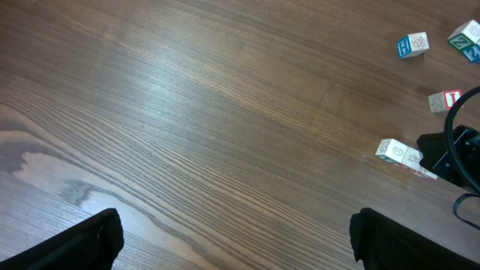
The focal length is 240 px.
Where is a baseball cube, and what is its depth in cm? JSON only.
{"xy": [412, 45], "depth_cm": 39.9}
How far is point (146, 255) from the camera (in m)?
0.394
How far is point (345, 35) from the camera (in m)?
0.432
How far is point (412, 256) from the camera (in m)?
0.066
